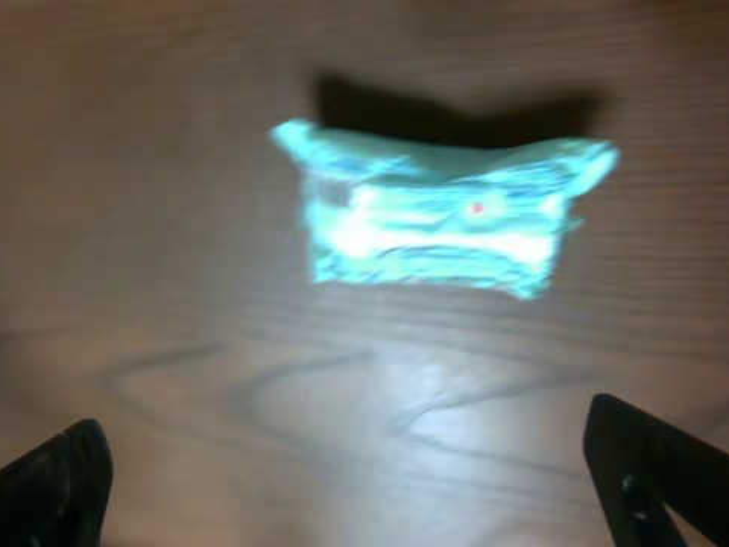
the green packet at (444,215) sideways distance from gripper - Right by 4.3 centimetres.
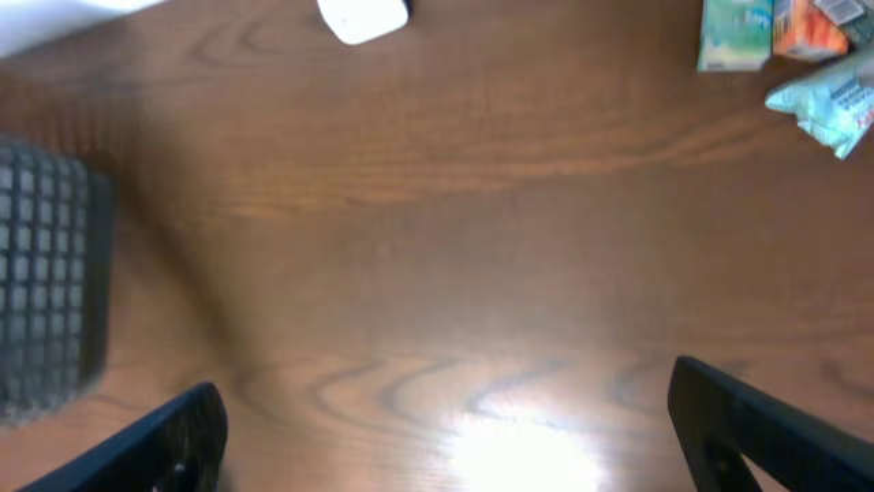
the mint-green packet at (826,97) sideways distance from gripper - Right by 31.6 centimetres.
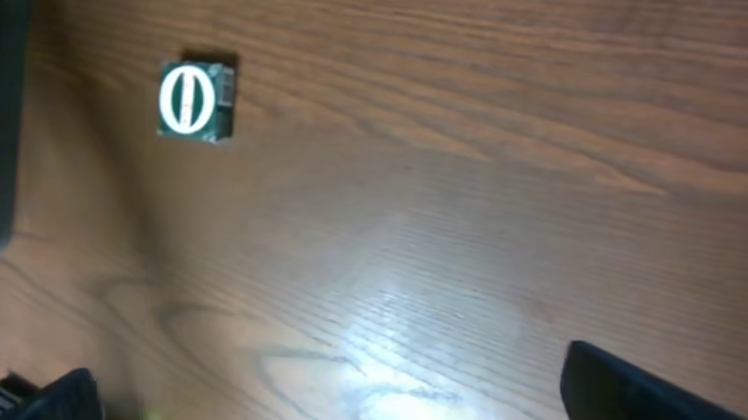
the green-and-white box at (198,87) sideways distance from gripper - Left by 10.1 centimetres.
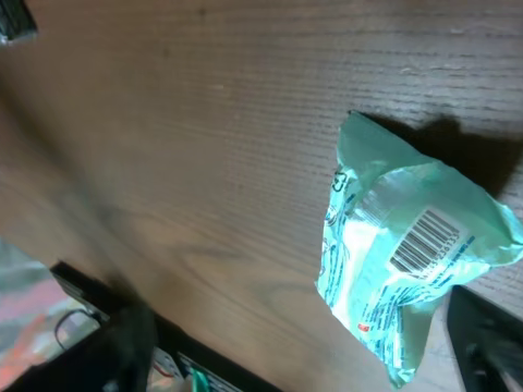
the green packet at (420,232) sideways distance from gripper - Right by 4.4 centimetres.
